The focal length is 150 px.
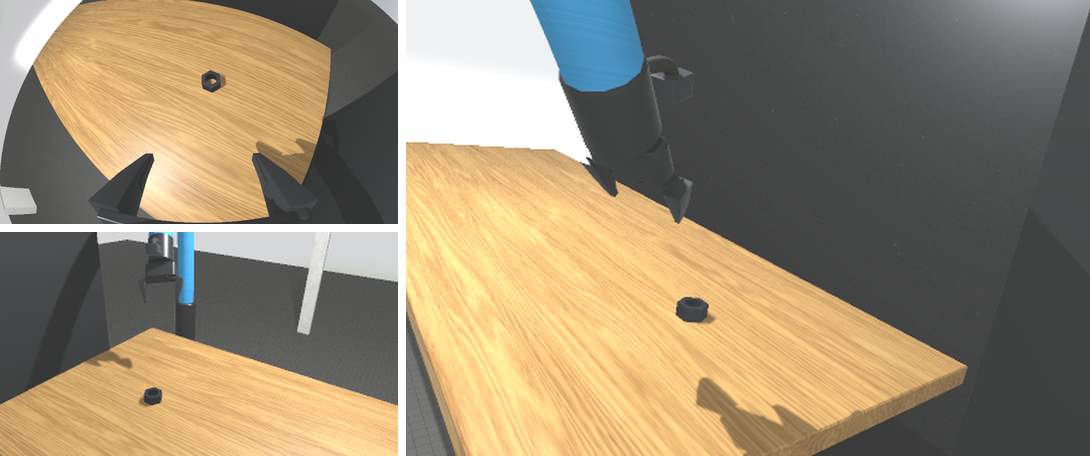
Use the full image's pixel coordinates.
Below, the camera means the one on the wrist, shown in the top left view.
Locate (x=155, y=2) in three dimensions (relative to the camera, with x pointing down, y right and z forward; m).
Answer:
(-0.434, -0.173, 0.486)

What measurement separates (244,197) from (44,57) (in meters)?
1.241

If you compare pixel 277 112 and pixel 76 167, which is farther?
pixel 76 167

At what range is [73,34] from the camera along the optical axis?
563 millimetres

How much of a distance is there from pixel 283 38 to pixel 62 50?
98.3 cm

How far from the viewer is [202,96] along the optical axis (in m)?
0.325

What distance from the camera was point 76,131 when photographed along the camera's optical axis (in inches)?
13.97

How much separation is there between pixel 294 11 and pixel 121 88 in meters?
0.704

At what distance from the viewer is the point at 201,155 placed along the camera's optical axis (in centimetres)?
28.7

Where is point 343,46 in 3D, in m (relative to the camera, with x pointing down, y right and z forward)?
(-0.679, 1.484, 0.984)

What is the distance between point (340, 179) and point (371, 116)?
0.770 ft

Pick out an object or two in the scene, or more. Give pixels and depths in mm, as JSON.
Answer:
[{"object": "nut", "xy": [208, 77], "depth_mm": 327}]

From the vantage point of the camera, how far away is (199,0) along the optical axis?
0.672 m

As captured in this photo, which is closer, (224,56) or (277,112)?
(277,112)

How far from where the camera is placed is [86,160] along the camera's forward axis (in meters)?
1.016

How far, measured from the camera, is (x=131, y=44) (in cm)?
41.7

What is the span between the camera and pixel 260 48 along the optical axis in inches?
13.51

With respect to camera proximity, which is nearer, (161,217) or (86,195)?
(161,217)
